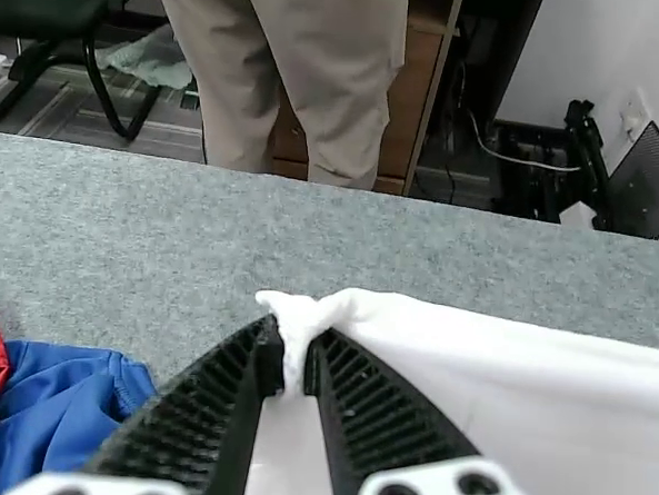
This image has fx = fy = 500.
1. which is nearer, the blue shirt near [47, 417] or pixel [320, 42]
the blue shirt near [47, 417]
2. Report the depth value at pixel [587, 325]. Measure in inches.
about 15.2 inches
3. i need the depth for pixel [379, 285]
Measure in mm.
about 408 millimetres
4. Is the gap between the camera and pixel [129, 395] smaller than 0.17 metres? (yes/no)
no
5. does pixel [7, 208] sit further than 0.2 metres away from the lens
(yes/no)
yes
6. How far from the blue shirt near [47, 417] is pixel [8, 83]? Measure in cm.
about 172.6 centimetres
